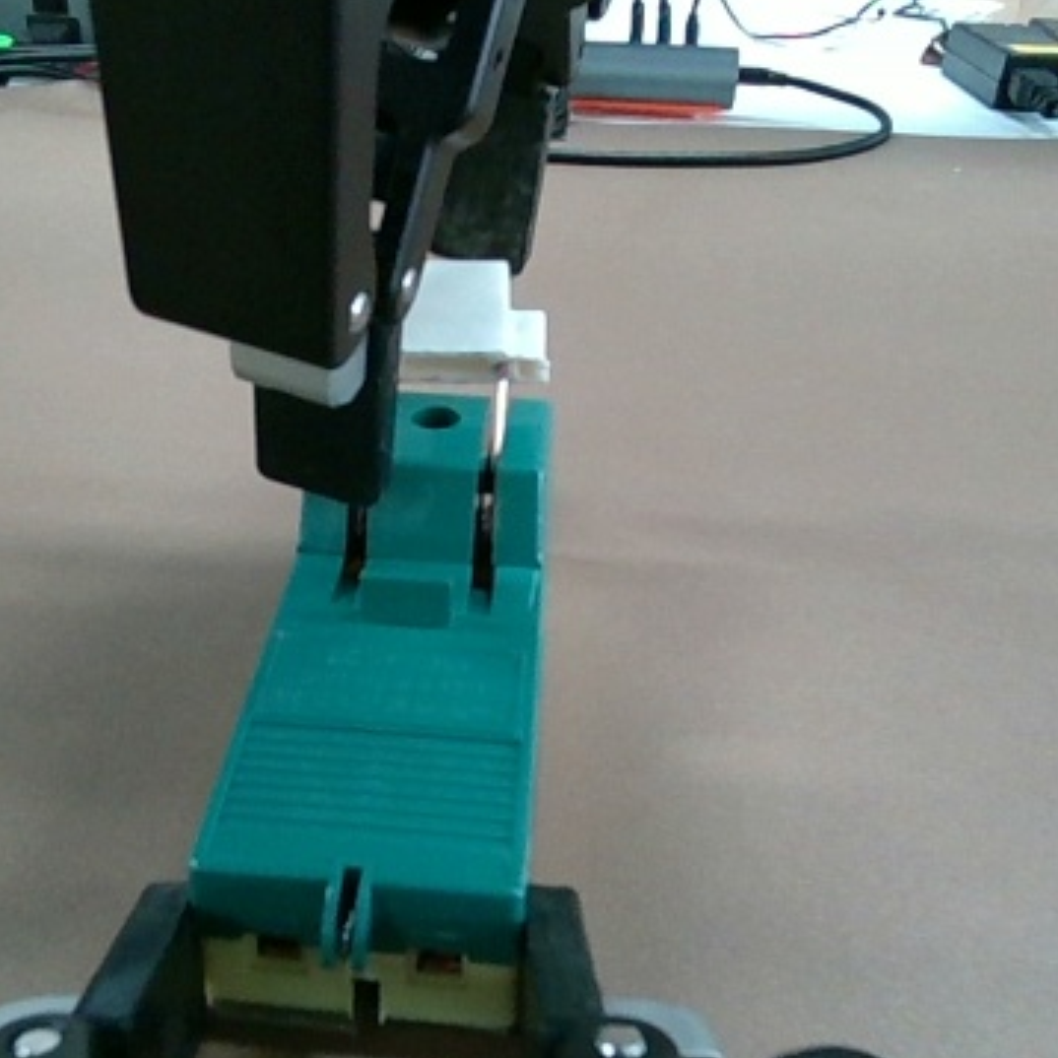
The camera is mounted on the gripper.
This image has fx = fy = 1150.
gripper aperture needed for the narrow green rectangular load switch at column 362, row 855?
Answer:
4.2 centimetres, roughly.
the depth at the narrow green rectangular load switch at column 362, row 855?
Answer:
14.6 centimetres or so.
